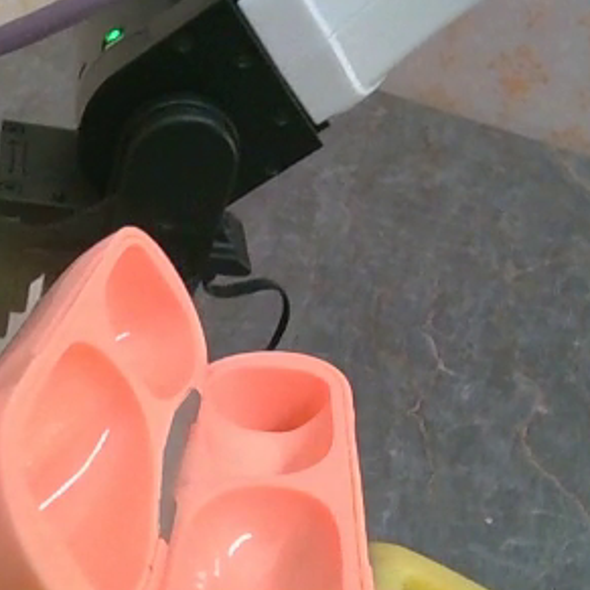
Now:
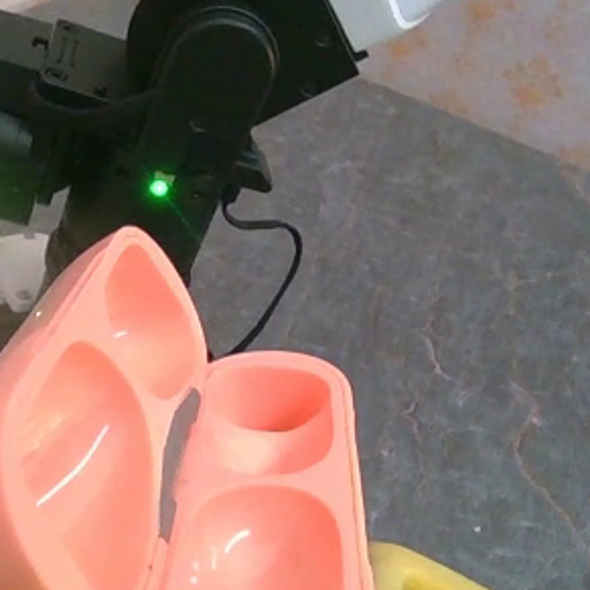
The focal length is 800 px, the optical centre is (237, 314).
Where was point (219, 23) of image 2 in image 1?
moved
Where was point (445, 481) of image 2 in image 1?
[454, 476]
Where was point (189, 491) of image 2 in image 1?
moved
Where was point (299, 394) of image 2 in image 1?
moved
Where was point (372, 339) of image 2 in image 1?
[374, 341]
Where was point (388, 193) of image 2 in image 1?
[381, 194]
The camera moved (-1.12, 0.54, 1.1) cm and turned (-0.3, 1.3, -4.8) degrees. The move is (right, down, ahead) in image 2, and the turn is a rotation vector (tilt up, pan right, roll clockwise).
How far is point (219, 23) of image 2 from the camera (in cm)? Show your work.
Match in image 1: it moved, so can't triangulate
Estimated depth ≈ 22.3 cm
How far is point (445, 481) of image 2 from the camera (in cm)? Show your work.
Match in image 1: (454, 476)
Lens distortion: small
Without the rotation = (454, 476) rotated by (0.3, -1.3, 4.8) degrees = (420, 487)
Shift in x = 420 − 445 = -25 px
Pixels from centre = 420 − 237 = 183 px
Depth = (focal length × move right − pixels from centre × move ahead) / shift = (800 × (-1.12) − 183 × 1.1) / (-25) = (-896 − 201.3) / (-25) = -1097.3 / (-25) = 43.9 cm
